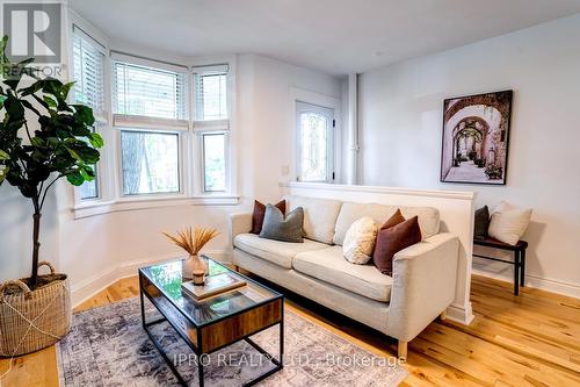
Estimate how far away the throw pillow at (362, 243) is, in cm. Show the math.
Endpoints: (365, 216), (353, 264)
Real span: about 38.1 cm
Span in pixels = sqrt((365 - 353)^2 + (264 - 216)^2) = 49 px
Focal length: about 300 px
Depth = focal length * real span / span in pixels = 300 * 38.1 / 49 = 233.3 cm
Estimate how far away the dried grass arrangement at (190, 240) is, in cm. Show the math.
Endpoints: (168, 239), (216, 230)
Real span: about 33.5 cm
Span in pixels = sqrt((216 - 168)^2 + (239 - 230)^2) = 49 px
Depth = focal length * real span / span in pixels = 300 * 33.5 / 49 = 205.1 cm
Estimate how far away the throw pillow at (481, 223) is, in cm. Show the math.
Endpoints: (483, 206), (482, 238)
Real span: about 33.3 cm
Span in pixels = sqrt((483 - 482)^2 + (238 - 206)^2) = 32 px
Depth = focal length * real span / span in pixels = 300 * 33.3 / 32 = 312.2 cm
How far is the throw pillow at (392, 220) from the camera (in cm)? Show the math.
Endpoints: (379, 229), (402, 213)
Real span: about 20.8 cm
Span in pixels = sqrt((402 - 379)^2 + (229 - 213)^2) = 28 px
Depth = focal length * real span / span in pixels = 300 * 20.8 / 28 = 222.9 cm
